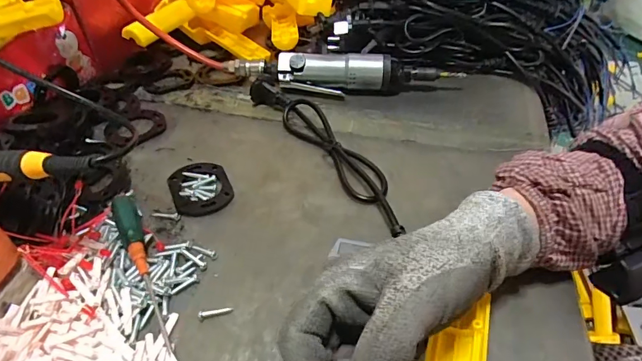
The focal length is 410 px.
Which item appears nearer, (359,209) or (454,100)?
(359,209)

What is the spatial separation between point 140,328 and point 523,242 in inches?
9.86

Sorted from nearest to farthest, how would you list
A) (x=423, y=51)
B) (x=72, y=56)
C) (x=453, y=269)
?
(x=453, y=269) → (x=72, y=56) → (x=423, y=51)

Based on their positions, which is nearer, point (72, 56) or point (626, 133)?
point (626, 133)

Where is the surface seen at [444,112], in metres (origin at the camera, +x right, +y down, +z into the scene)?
(0.139, -0.076, 0.464)

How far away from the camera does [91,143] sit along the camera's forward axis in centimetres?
41.3

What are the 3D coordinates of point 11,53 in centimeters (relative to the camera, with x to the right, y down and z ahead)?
(-28.1, -11.5, 39.2)

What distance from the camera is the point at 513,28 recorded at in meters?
0.490

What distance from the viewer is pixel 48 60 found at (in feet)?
1.399

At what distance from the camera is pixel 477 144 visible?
16.31 inches

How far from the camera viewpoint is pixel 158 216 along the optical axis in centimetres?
34.6

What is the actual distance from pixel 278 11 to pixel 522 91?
370 millimetres

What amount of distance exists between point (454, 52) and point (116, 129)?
393mm

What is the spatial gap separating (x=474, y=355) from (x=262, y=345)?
13.2 cm

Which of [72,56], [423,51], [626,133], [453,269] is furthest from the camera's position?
[423,51]

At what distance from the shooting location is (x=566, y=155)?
300 millimetres

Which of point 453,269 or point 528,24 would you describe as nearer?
point 453,269

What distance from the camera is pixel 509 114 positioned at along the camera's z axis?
45.1cm

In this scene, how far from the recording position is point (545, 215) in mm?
262

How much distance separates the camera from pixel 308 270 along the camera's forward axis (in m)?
0.309

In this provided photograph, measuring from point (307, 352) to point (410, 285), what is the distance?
0.058m

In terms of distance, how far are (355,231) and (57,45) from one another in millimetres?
362

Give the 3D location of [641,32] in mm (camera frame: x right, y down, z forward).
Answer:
(1562, -720, 1971)
